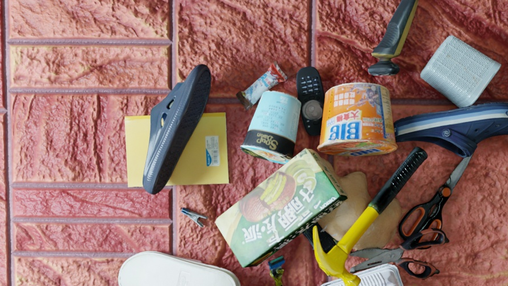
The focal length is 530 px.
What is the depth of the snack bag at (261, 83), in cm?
104.5
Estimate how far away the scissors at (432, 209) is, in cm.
105.8
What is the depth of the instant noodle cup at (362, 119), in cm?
99.0
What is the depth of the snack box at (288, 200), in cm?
100.4
